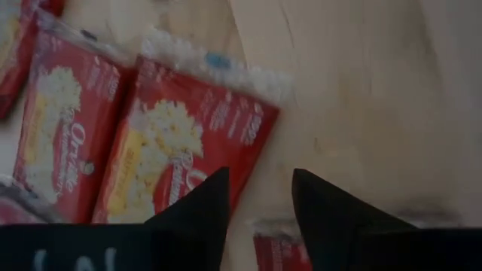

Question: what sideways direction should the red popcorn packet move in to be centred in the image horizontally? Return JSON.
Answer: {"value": "right"}

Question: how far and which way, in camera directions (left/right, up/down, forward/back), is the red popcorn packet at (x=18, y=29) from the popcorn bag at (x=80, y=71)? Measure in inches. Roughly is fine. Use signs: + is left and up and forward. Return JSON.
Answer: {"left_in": 3, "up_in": 2, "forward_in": 1}

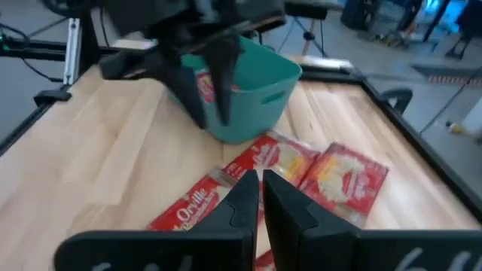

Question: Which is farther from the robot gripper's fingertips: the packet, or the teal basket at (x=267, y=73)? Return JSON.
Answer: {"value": "teal basket"}

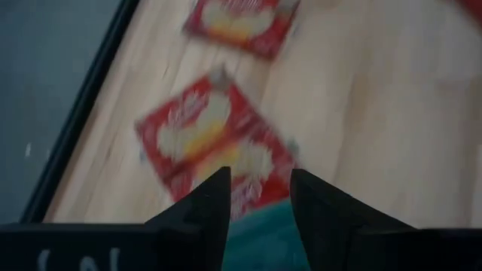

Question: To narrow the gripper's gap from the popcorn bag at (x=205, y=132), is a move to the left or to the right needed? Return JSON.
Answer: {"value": "left"}

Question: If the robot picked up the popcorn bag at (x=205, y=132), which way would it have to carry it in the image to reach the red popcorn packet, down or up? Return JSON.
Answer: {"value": "up"}

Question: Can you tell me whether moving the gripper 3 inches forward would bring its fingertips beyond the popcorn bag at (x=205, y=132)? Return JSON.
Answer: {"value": false}

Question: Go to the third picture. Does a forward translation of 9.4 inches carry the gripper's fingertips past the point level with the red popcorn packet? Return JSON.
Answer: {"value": false}

